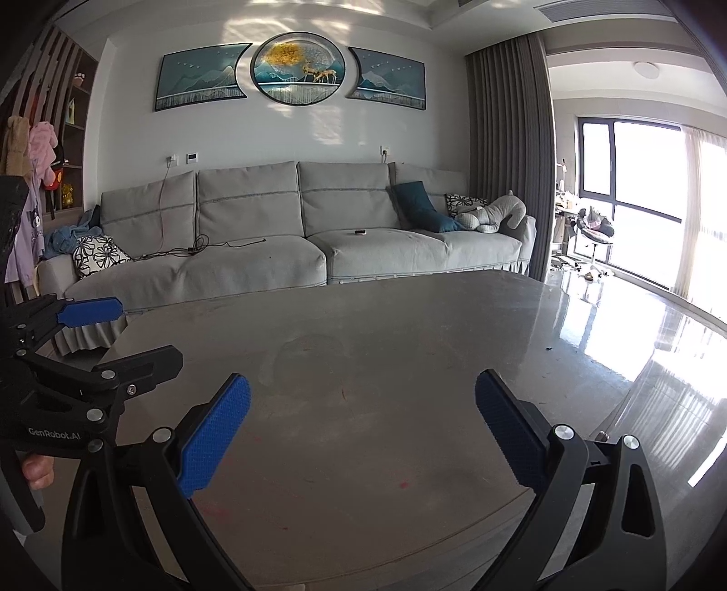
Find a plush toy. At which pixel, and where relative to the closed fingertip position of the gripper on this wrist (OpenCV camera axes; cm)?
(493, 213), offset (97.1, -67.4, 172.5)

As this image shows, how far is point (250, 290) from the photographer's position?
46.26 inches

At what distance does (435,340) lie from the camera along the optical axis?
484 mm

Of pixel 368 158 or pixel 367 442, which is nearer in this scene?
pixel 367 442

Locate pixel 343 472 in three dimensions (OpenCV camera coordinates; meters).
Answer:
(-0.019, 0.172, 0.239)

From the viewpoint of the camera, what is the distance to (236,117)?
1551mm

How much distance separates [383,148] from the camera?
6.817ft

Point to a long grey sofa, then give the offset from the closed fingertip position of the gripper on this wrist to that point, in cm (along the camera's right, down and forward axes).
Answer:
(295,245), offset (-33.9, -30.3, 121.5)

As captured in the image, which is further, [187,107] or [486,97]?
[486,97]

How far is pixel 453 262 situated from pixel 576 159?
3.05 meters

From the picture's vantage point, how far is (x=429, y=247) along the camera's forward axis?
150.0 cm

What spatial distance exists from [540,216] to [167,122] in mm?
2972

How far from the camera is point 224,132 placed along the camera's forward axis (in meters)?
1.56

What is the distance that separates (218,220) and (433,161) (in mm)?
1884

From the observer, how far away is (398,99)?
6.396ft

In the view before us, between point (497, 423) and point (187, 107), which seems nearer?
point (497, 423)

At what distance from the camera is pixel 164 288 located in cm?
99.9

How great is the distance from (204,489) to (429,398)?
292 millimetres

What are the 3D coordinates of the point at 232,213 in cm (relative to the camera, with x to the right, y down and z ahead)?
(-80.6, -52.6, 153.9)
